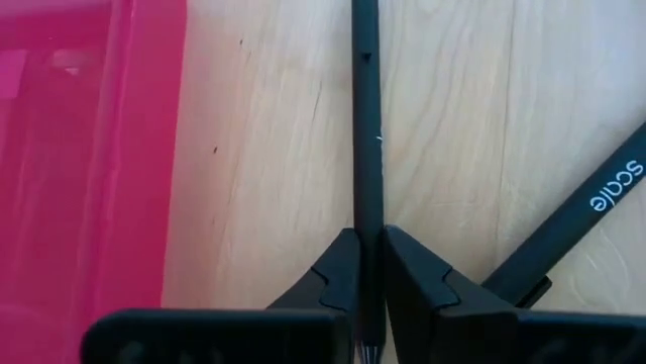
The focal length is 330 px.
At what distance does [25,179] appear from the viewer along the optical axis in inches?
5.16

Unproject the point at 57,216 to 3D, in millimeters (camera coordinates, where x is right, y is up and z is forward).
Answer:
(-104, -12, 125)

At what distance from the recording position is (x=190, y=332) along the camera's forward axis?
0.115 feet

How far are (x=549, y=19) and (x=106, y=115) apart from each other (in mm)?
164

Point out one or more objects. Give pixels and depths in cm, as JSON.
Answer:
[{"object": "thin matte black pen", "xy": [365, 152], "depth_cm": 10.5}]

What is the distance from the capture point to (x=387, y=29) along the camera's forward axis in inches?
4.57

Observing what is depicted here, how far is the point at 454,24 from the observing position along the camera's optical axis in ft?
0.368

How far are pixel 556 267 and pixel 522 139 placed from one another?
39 millimetres

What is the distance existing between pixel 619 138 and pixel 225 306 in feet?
0.430

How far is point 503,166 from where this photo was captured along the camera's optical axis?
100mm

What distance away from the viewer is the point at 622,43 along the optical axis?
0.101 m

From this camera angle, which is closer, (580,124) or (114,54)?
(580,124)

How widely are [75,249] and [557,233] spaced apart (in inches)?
6.36

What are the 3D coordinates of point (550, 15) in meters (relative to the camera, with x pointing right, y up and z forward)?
(0.074, 0.056, 0.107)

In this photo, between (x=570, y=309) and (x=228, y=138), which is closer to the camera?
(x=570, y=309)

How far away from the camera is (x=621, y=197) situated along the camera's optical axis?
88 mm

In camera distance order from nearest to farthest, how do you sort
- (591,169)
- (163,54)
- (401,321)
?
(401,321) < (591,169) < (163,54)

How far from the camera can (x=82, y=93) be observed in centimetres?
13.3
